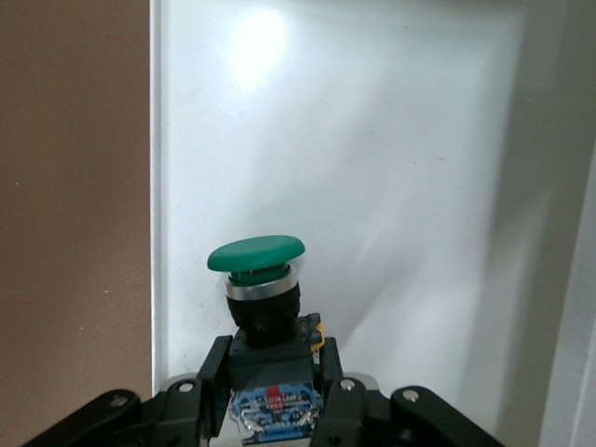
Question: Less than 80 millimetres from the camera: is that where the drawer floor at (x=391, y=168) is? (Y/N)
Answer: N

